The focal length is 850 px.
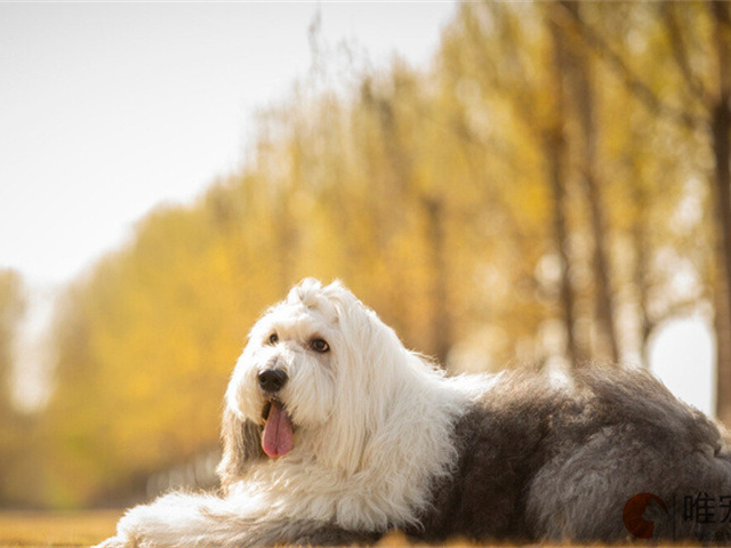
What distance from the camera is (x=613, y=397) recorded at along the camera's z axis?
17.5 feet

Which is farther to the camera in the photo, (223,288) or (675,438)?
(223,288)

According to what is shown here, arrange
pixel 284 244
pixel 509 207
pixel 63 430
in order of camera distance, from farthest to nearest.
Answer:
pixel 63 430
pixel 284 244
pixel 509 207

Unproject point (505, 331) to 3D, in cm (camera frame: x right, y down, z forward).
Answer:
(322, 133, 1953)

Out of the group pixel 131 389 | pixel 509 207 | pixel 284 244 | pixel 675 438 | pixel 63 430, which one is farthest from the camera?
pixel 63 430

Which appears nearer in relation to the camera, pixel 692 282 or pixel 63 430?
pixel 692 282

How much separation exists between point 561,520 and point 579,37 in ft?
31.9

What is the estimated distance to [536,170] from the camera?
17.0 meters

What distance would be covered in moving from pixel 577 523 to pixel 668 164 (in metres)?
13.5

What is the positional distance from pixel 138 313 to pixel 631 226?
1712 cm

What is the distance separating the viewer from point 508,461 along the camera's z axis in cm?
533

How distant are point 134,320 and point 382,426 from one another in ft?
81.7

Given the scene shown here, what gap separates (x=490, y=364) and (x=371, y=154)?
5880mm

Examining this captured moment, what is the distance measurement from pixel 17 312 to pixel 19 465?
7.21 meters

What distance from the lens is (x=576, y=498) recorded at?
497cm

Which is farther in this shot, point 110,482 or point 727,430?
point 110,482

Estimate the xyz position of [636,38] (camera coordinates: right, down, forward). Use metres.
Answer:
(5.04, -4.38, 15.74)

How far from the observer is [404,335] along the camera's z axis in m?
19.3

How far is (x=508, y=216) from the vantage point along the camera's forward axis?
18.0 metres

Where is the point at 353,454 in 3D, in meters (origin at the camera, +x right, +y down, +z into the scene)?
(-0.08, 1.16, 5.44)

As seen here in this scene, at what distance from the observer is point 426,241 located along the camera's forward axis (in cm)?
1925

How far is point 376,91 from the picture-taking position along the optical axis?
1681cm

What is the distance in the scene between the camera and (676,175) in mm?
17221
